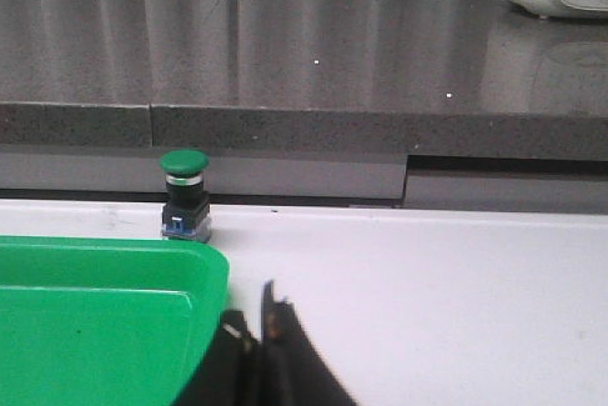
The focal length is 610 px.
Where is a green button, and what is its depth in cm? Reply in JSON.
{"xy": [182, 163], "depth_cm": 46.1}
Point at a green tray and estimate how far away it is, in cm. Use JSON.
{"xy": [19, 360], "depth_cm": 37.1}
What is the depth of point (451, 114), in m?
0.509
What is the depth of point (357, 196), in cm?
56.6
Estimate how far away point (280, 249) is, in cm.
49.5
